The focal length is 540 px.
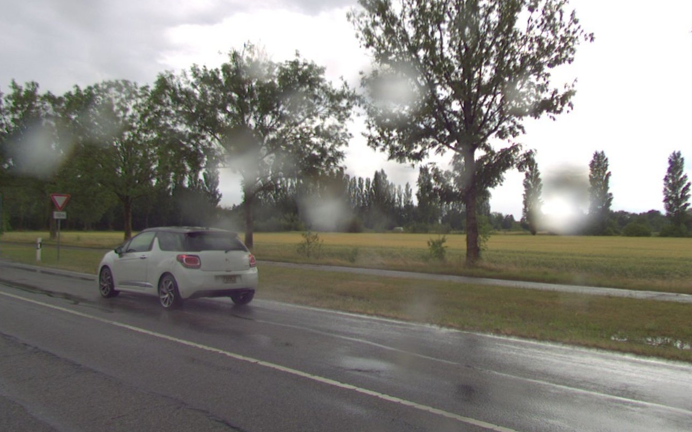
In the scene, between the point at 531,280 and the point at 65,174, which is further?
the point at 65,174

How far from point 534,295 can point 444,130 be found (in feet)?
26.7

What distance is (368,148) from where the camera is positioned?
22177 millimetres

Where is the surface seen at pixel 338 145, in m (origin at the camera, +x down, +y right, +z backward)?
(-3.74, -0.37, -29.38)

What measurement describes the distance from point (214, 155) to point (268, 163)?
16.7 ft

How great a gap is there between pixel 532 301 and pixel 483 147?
9.38 metres

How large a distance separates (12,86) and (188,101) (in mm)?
27792

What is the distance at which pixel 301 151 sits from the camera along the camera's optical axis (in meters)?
27.6

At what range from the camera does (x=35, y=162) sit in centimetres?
4406

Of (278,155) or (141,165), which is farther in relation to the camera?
(141,165)

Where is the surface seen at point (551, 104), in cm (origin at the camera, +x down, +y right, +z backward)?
(-360, 682, -1755)

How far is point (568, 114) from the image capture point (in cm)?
1882

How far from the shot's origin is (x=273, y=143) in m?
31.7

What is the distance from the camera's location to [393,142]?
18.0 metres

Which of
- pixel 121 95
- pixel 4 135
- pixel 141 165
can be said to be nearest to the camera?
pixel 141 165

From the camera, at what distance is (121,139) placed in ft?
121

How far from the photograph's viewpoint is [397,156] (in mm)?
20583

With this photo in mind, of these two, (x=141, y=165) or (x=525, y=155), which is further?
(x=141, y=165)

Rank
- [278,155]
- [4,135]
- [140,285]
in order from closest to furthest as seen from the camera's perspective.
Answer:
[140,285] < [278,155] < [4,135]

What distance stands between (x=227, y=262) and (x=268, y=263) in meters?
0.69

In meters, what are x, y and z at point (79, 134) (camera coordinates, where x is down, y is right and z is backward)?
(-5.81, -19.43, -40.32)

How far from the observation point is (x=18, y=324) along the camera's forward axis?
7.93 m

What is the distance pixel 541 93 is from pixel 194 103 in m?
15.5
